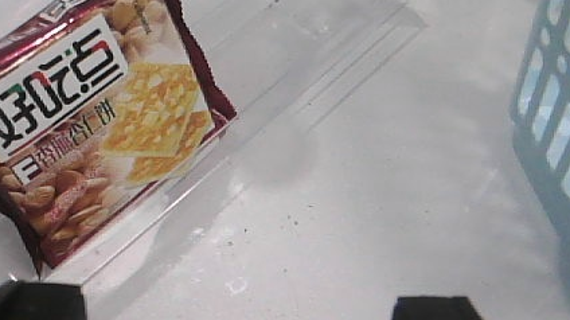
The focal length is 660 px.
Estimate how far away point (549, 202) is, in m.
0.378
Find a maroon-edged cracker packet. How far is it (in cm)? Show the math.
Pixel: (93, 105)
Edges: (29, 20), (149, 190)
Apparent size = sqrt((149 - 29)**2 + (190 - 20)**2) = 208 px
Real size ~ 11.3 cm
Distance = focal length * real size / apparent size = 660 * 11.3 / 208 = 35.9 cm
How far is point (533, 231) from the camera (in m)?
0.378
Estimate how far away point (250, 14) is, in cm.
48.6
